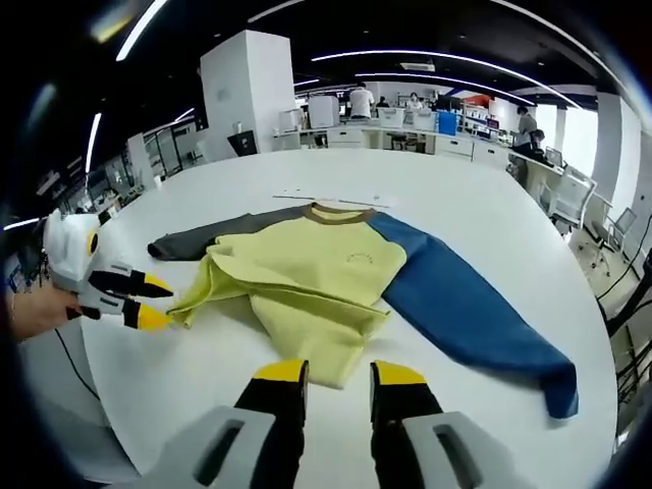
Input: Check if pixel x=417, y=245 is closer to camera than pixel x=485, y=117.
A) No B) Yes
Output: B
Input: Is pixel x=413, y=381 set back farther from the camera than pixel x=499, y=309?
A) No B) Yes
Output: A
Input: Tell me the distance from the camera to pixel x=169, y=138.
A) 1468.6 cm B) 209.0 cm C) 766.7 cm D) 400.3 cm
Output: D
Input: What's the range from the camera to pixel x=419, y=377?
A) 31.1 cm B) 8.4 cm C) 13.0 cm D) 20.1 cm
Output: B
Input: So how far away from us is pixel x=304, y=212 in this picture?
A) 12.9 cm B) 19.1 cm C) 28.1 cm D) 41.5 cm
Output: D
Input: What is the true 3D distance from pixel x=419, y=377 to pixel x=499, y=309?
A) 19.7 cm B) 85.2 cm C) 41.0 cm
Output: A
